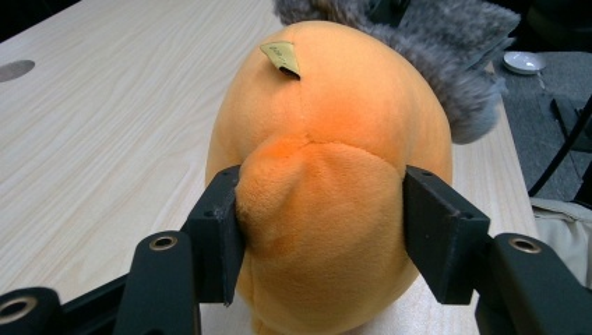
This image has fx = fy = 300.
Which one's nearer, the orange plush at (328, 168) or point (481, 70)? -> Closer: the orange plush at (328, 168)
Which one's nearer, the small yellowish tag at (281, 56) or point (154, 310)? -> Closer: point (154, 310)
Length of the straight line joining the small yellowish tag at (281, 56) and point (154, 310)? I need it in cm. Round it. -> I'd say 7 cm.
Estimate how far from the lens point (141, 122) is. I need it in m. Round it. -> Somewhere near 0.27 m.
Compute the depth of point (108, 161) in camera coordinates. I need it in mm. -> I'd say 239 mm.
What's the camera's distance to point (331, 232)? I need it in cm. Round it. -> It's 8 cm away.
